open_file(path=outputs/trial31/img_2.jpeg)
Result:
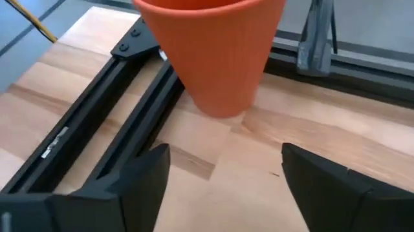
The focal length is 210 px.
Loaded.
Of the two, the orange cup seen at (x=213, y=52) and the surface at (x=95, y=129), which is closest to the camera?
orange cup seen at (x=213, y=52)
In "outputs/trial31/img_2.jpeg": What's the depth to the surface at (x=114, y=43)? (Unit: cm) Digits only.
24
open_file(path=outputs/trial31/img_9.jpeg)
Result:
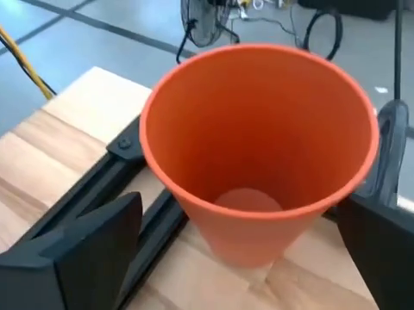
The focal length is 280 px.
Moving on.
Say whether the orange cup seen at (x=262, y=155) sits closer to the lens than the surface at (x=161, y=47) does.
Yes.
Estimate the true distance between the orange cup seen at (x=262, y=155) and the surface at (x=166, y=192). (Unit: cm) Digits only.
7
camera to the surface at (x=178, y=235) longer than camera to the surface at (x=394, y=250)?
Yes.
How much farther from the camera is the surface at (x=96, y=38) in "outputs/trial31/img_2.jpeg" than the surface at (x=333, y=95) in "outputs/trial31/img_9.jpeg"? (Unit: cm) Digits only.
15
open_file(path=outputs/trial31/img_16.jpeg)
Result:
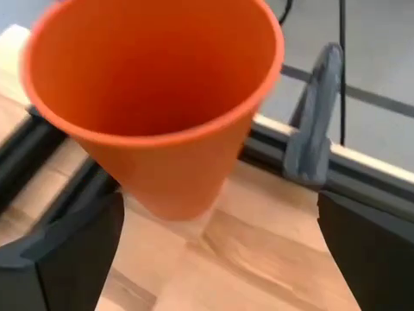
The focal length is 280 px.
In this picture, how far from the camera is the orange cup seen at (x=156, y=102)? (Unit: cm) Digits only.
15
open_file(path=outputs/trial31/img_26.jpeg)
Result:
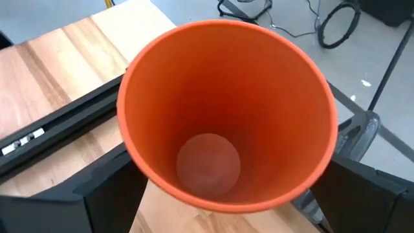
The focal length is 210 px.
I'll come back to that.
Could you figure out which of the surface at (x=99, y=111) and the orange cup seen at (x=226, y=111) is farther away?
surface at (x=99, y=111)
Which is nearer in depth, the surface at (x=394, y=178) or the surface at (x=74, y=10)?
surface at (x=394, y=178)
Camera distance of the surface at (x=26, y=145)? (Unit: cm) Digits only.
15
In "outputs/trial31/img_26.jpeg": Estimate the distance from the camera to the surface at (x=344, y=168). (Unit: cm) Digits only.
8
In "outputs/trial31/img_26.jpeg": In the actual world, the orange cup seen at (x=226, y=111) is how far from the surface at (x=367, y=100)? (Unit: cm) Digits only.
146
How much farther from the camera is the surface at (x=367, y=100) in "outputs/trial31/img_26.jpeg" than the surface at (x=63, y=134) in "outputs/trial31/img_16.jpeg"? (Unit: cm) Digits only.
106
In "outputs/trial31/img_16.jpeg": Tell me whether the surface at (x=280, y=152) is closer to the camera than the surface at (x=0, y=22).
Yes.
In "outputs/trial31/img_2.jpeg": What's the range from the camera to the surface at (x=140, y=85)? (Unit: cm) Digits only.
20
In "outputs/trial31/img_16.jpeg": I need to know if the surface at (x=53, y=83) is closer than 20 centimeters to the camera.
Yes.
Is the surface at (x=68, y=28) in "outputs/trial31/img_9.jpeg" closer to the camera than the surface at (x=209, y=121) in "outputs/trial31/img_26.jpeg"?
No.
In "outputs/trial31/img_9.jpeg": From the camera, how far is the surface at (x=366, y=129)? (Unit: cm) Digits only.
8
